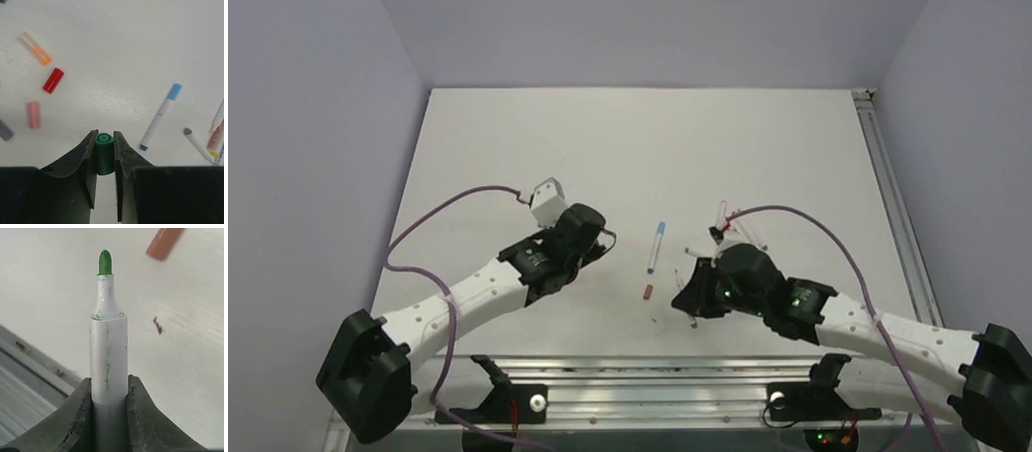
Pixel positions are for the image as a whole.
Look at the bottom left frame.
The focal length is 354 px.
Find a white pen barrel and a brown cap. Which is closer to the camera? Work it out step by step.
White pen barrel: at (107, 347), depth ≈ 11.1 cm
Brown cap: at (166, 235), depth ≈ 21.9 cm
Comparison: 11.1 < 21.9
Closer: white pen barrel
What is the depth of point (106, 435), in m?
0.115
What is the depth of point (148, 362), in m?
0.249
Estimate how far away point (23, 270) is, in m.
0.314
